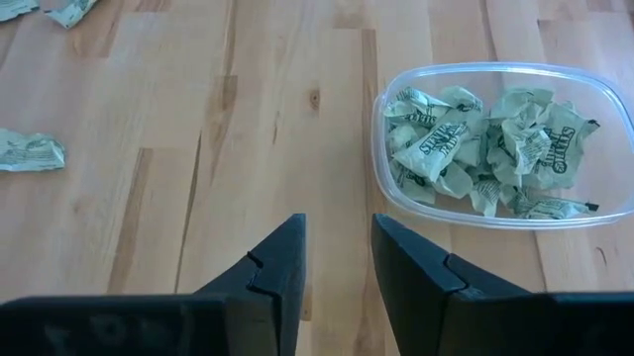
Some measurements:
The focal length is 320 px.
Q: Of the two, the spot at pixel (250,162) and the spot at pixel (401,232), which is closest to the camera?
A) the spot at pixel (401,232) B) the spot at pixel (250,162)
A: A
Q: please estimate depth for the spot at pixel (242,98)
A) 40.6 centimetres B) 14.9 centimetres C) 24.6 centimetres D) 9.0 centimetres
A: C
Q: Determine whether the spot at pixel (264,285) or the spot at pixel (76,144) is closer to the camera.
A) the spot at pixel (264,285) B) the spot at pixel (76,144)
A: A
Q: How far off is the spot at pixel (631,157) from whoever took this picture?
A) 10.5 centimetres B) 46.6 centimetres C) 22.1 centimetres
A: C
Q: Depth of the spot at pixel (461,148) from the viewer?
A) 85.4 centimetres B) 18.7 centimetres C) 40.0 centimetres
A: B
